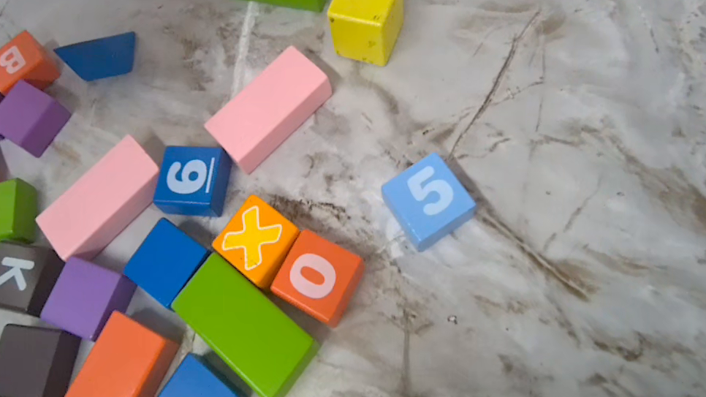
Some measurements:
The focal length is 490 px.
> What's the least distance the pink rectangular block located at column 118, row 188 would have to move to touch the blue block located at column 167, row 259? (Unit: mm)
16
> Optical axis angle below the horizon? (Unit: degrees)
66
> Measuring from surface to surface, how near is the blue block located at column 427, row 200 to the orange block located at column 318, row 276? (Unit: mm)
22
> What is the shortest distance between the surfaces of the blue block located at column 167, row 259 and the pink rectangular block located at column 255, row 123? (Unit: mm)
39
